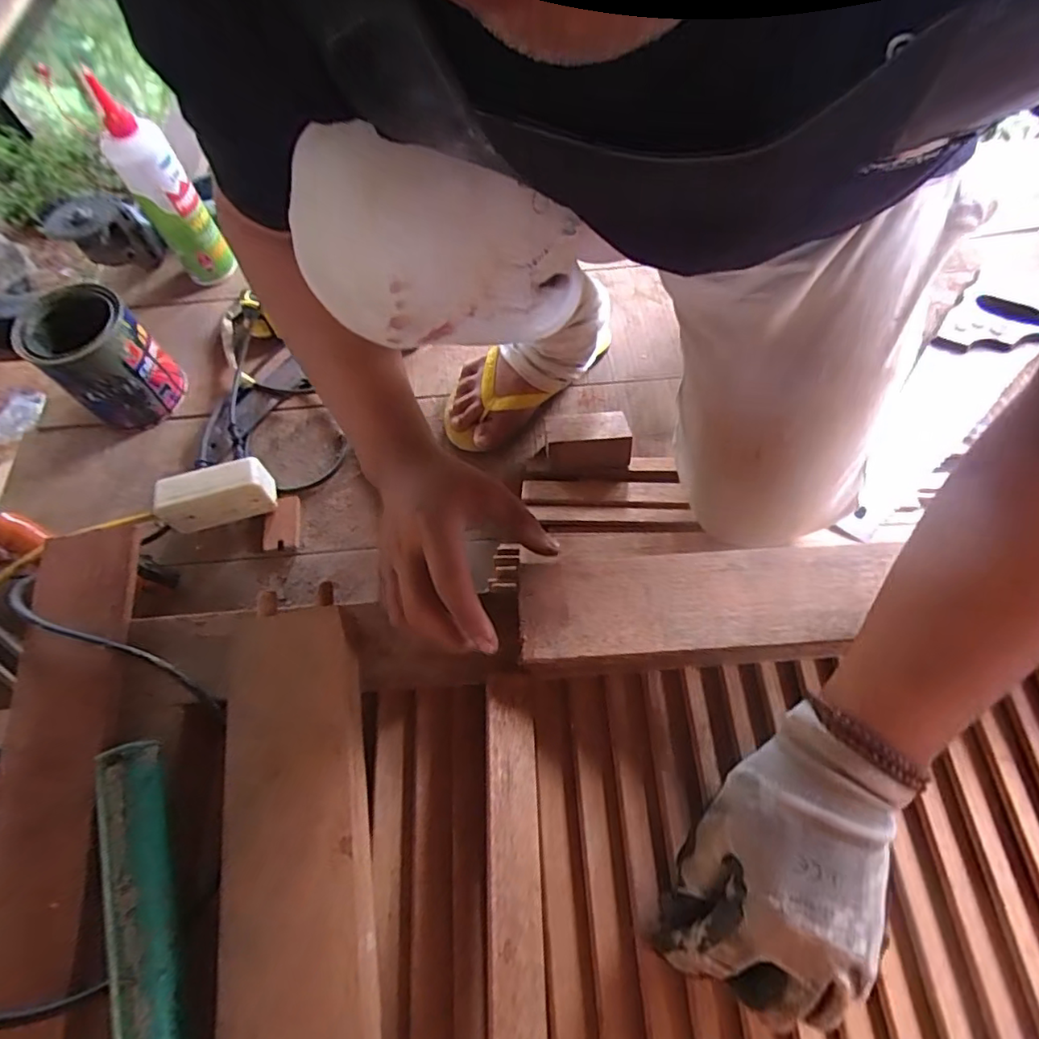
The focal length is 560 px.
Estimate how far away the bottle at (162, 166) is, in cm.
69.0
